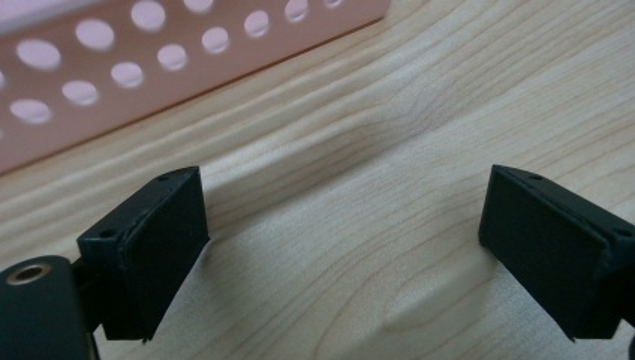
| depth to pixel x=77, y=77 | 9.6 cm |
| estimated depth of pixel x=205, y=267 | 10.0 cm |
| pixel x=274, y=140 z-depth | 11.7 cm |
